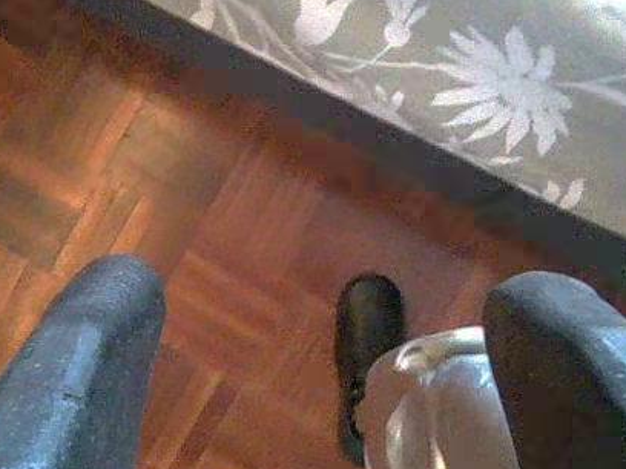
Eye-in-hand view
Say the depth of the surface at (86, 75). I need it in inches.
Approx. 27 in
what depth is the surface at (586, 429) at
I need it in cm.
Approx. 7 cm
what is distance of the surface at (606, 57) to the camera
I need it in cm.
Approx. 30 cm
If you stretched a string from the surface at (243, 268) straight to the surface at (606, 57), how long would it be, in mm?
Approx. 454 mm
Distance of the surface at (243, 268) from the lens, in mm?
Approx. 678 mm
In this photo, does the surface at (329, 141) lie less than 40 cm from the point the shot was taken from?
Nope
